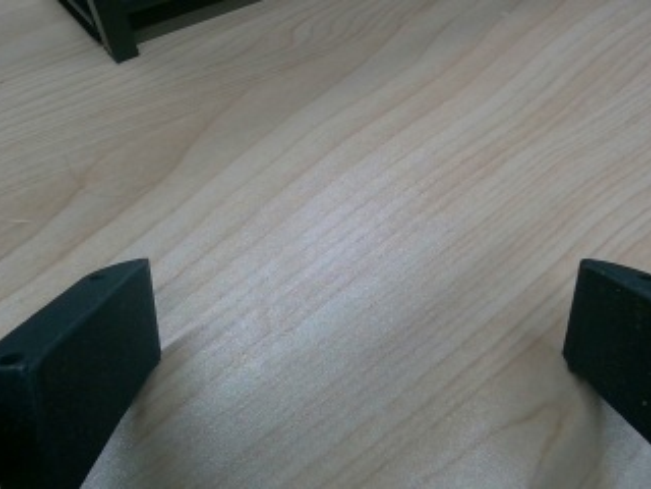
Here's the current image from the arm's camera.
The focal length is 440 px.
* **depth of the surface at (222, 229) (cm):** 12.8
* **the surface at (531, 66) distance to camera (cm):** 18.7
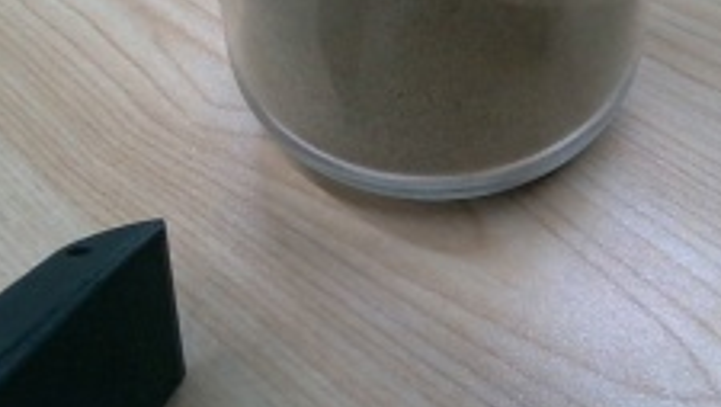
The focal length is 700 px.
* **depth of the surface at (338, 27) (cm):** 11.3
* **the surface at (552, 100) distance to camera (cm):** 12.7
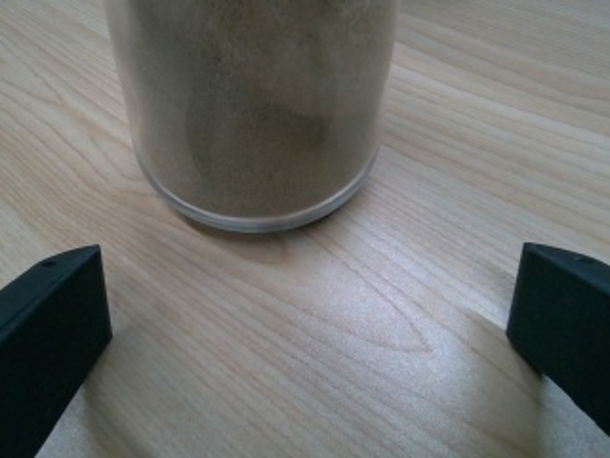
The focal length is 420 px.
* **depth of the surface at (31, 92) (cm):** 18.5
* **the surface at (607, 294) distance to camera (cm):** 7.7
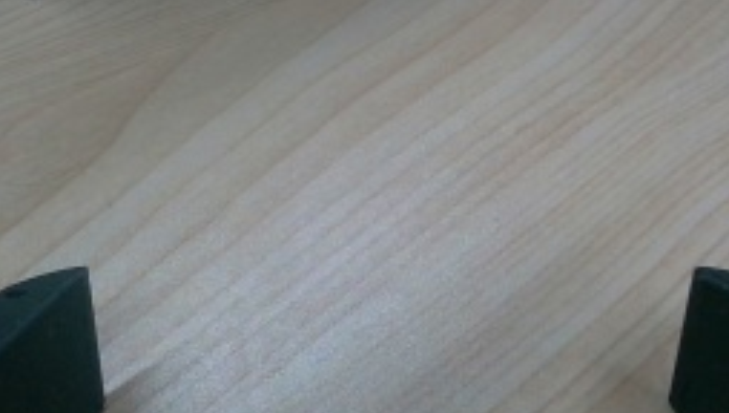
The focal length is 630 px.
* **depth of the surface at (374, 311) (cm):** 11.6
* **the surface at (710, 216) distance to camera (cm):** 13.6
